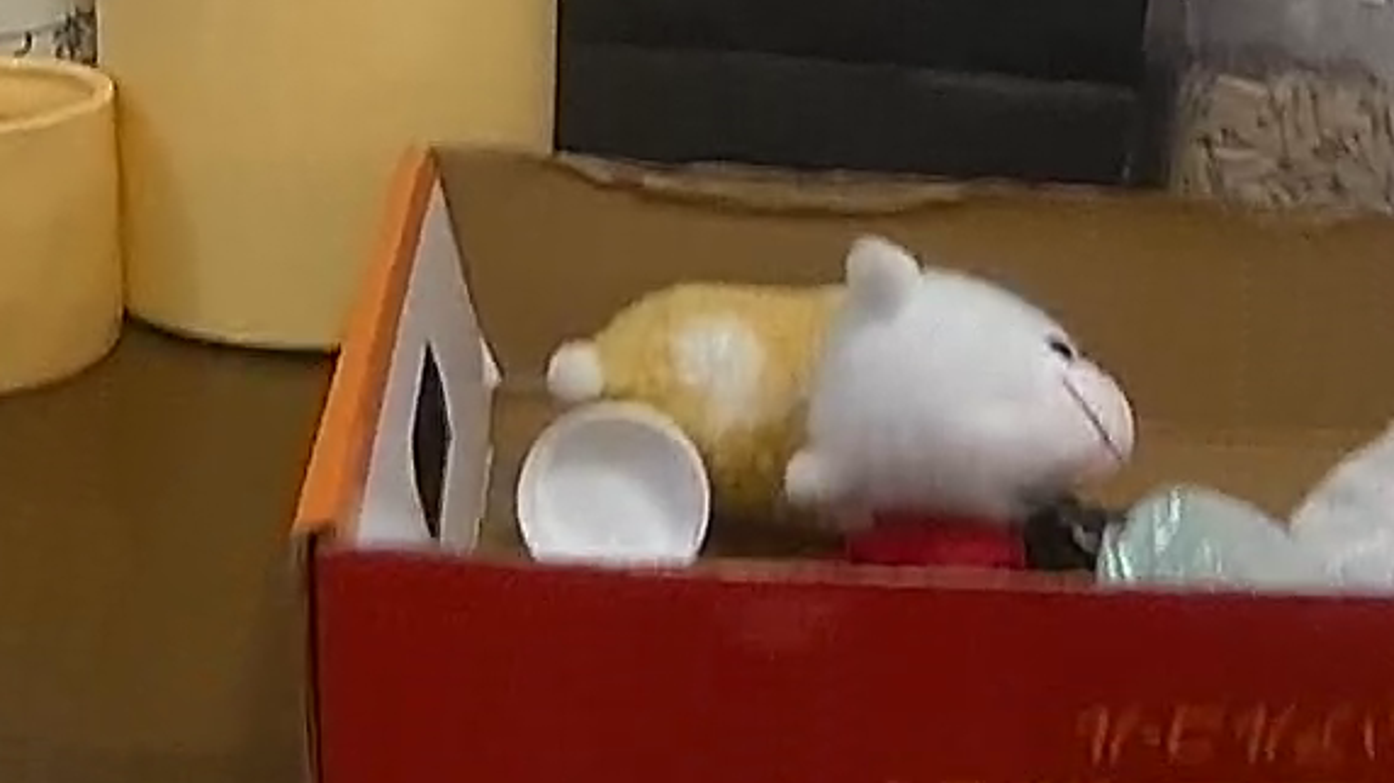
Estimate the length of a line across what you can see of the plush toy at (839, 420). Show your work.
Real size ≈ 4.6 cm
Opposite edges: (835, 289), (844, 529)
Size in pixels = √((844 - 835)² + (529 - 289)²) = 240 px
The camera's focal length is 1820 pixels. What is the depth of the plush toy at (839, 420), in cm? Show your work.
Distance = focal length · real size / size in pixels = 1820 · 4.6 / 240 = 34.9 cm
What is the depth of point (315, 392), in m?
0.493
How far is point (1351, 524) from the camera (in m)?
0.333
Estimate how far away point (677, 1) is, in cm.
62.8
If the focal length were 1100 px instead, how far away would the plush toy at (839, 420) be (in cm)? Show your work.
Distance = focal length · real size / size in pixels = 1100 · 4.6 / 240 = 21.1 cm
